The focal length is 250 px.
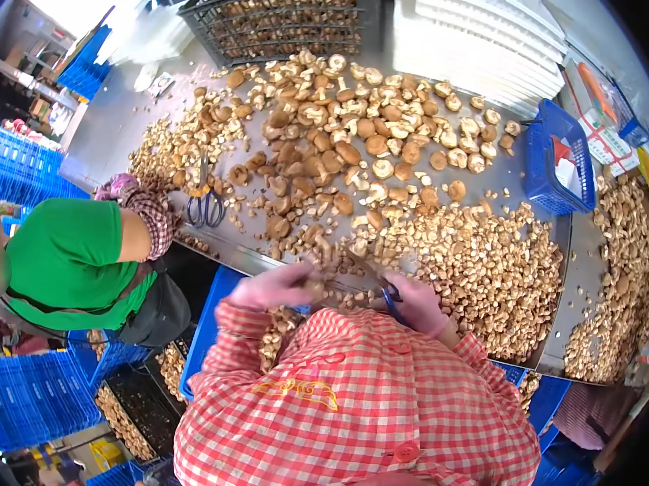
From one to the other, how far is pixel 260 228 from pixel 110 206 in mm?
340

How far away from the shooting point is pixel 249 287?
0.365 meters

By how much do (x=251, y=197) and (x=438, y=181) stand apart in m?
0.441

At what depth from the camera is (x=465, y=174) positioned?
20.05 inches

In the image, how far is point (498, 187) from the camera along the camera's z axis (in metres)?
0.492

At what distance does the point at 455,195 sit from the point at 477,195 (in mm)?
74

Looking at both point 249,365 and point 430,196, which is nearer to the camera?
point 249,365

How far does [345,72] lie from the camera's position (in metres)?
0.590

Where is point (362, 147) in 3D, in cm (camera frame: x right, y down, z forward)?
(9.3, -22.8, 56.0)

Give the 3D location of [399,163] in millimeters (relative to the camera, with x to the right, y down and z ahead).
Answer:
(173, -180, 529)

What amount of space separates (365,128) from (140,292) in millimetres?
642

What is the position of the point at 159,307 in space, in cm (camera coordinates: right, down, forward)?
(-36.9, 14.9, 45.8)

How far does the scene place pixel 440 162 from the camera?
19.35 inches

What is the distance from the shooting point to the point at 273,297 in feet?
1.212

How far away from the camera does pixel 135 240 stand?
1.179 feet

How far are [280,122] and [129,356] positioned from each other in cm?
144.2

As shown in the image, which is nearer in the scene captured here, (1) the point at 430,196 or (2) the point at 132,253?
(2) the point at 132,253

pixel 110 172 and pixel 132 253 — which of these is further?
pixel 110 172

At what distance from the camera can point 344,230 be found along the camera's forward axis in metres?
0.541

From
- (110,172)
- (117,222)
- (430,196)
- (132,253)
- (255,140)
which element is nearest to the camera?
(117,222)

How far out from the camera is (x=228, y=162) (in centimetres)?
60.4

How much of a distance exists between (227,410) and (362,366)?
0.135 meters

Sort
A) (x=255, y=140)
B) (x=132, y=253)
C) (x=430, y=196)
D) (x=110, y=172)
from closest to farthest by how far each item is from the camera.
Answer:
(x=132, y=253) → (x=430, y=196) → (x=255, y=140) → (x=110, y=172)
